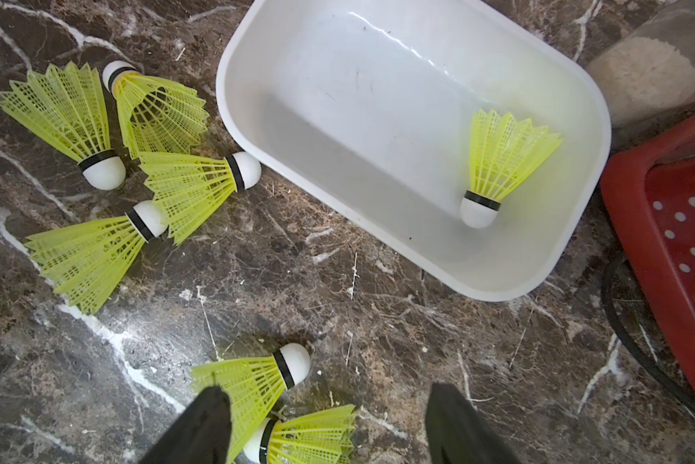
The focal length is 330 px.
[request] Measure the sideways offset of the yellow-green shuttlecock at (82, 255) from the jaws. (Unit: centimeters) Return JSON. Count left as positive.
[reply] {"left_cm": 16.2}
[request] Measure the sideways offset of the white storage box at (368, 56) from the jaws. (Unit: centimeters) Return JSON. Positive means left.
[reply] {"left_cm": -3.0}
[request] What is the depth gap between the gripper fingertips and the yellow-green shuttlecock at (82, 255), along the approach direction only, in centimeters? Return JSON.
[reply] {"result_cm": 11.7}
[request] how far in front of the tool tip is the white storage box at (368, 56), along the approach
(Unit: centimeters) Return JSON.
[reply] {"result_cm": 24.2}
